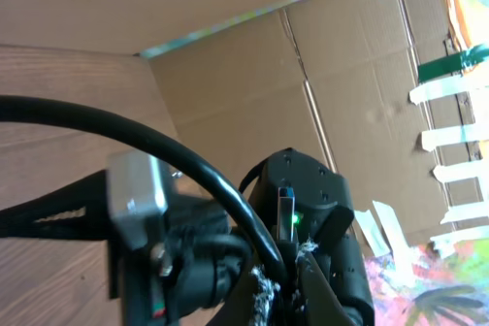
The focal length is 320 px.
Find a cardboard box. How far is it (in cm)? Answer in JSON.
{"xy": [297, 80], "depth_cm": 92.6}
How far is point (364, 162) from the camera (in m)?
0.965
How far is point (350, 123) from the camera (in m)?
0.941
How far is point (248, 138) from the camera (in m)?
0.983
